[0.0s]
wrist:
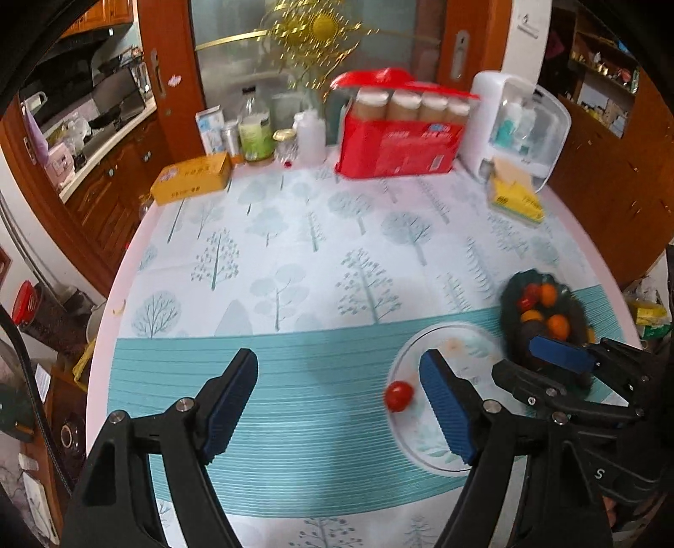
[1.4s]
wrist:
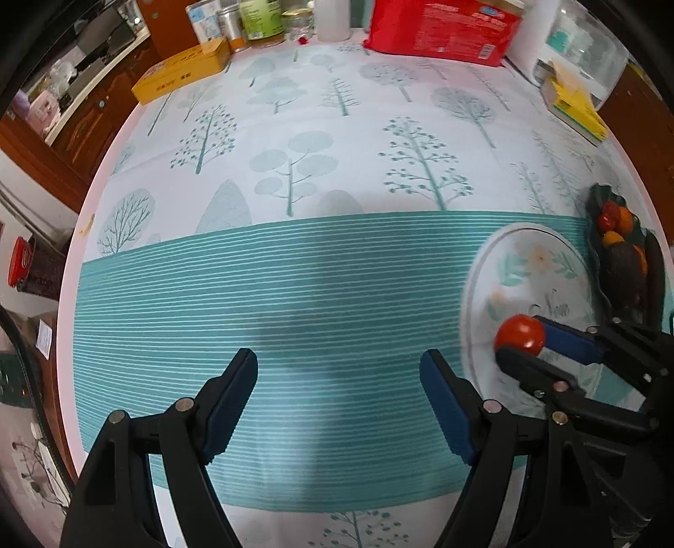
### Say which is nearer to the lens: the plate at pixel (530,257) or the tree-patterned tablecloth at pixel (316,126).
Of the plate at pixel (530,257) and the tree-patterned tablecloth at pixel (316,126), the camera is closer to the plate.

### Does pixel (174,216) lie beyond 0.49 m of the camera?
No.

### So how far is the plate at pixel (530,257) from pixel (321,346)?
The real-world distance between the plate at pixel (530,257) and pixel (321,346) is approximately 0.197 m.

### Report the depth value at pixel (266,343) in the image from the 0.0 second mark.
From the lens, pixel (266,343) in the image from the 0.0 second mark is about 0.306 m away.

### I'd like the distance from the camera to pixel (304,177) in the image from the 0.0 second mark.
Pixel (304,177) in the image from the 0.0 second mark lies at roughly 0.509 m from the camera.

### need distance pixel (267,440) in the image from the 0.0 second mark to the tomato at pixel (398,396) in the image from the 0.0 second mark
Measured in 3D, the distance from pixel (267,440) in the image from the 0.0 second mark to the tomato at pixel (398,396) in the image from the 0.0 second mark is 0.150 m.

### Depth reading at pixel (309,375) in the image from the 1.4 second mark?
Pixel (309,375) in the image from the 1.4 second mark appears at a camera distance of 0.165 m.

